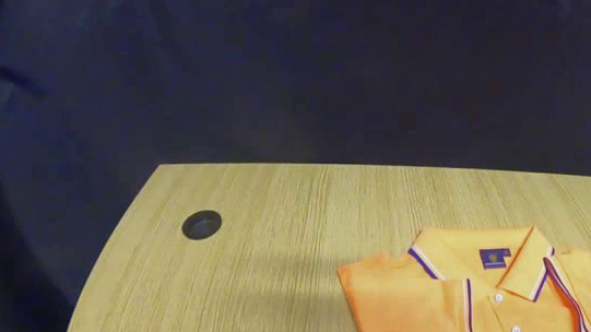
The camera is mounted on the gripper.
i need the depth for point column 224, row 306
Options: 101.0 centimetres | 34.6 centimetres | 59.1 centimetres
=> 34.6 centimetres
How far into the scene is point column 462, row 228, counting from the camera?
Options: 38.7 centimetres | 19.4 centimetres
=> 38.7 centimetres
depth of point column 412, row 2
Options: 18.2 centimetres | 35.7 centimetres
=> 35.7 centimetres
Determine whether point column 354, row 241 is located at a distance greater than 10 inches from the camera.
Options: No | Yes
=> Yes
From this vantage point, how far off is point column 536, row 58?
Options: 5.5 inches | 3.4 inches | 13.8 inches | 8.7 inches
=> 13.8 inches
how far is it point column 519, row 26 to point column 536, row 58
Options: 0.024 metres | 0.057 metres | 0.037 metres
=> 0.057 metres
